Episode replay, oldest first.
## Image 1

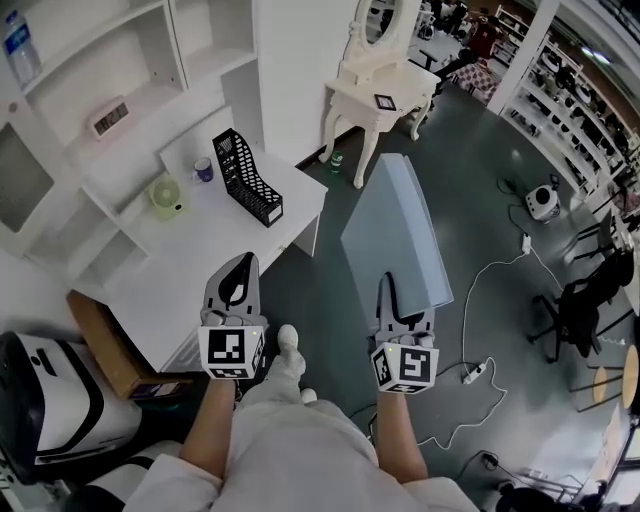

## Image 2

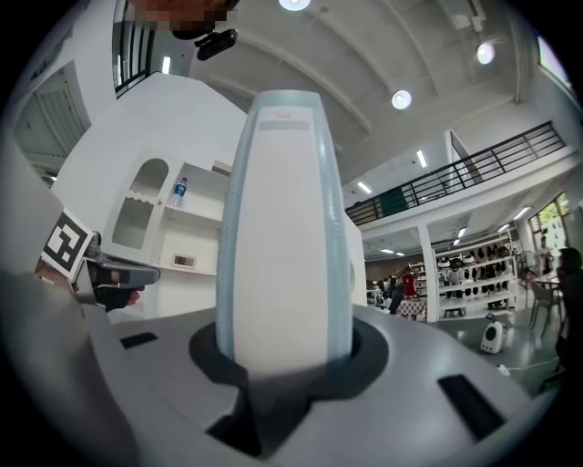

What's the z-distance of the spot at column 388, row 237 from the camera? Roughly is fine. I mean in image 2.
About 4.2 m.
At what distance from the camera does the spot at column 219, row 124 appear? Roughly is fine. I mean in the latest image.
It's about 1.2 m away.
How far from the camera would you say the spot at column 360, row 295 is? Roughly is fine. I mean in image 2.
It's roughly 1.9 m from the lens.
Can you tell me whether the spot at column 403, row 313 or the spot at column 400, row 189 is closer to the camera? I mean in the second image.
The spot at column 403, row 313 is in front.
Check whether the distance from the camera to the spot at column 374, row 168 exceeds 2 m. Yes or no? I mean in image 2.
Yes.
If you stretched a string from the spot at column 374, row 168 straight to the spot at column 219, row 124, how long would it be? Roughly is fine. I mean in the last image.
Looks like 5.1 m.
